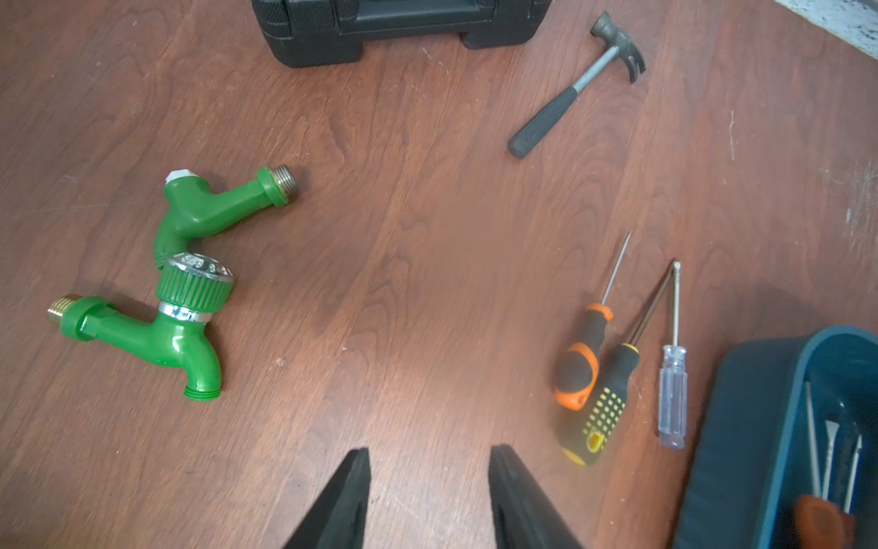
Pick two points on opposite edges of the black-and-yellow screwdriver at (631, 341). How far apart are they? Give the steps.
Actual span ~ 19.4 cm
Endpoints: (570, 458), (674, 259)
Apparent span = sqrt((674 - 570)**2 + (458 - 259)**2) = 225 px
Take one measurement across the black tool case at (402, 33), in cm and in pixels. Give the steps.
Actual span ~ 22.6 cm
Endpoints: (263, 33), (533, 33)
Apparent span = 533 - 263 = 270 px
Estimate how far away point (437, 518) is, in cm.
22.4
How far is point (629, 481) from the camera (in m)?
0.25
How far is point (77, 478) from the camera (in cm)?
20.0
